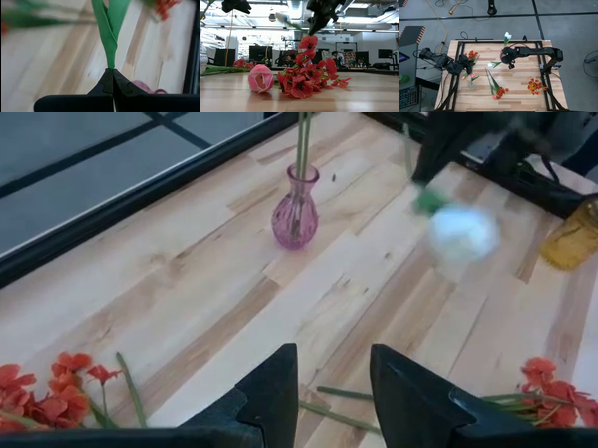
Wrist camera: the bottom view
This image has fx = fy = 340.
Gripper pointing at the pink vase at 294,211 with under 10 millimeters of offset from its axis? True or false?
false

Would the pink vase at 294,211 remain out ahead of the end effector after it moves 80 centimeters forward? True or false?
false

